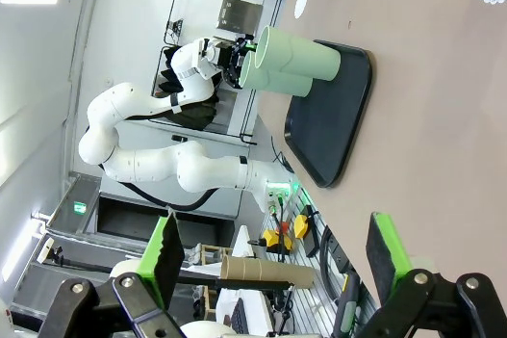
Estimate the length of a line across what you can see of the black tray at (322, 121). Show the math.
Actual span ~ 26.5 cm
Opposite edges: (306, 169), (347, 46)
Apparent span = sqrt((347 - 306)**2 + (169 - 46)**2) = 130 px
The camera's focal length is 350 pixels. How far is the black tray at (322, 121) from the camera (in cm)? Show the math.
Depth = focal length * actual span / apparent span = 350 * 26.5 / 130 = 71.3 cm
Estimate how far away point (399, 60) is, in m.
0.49
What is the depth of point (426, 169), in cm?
39.4
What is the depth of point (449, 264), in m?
0.32
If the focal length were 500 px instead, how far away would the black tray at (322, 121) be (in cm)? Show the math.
Depth = focal length * actual span / apparent span = 500 * 26.5 / 130 = 101.9 cm
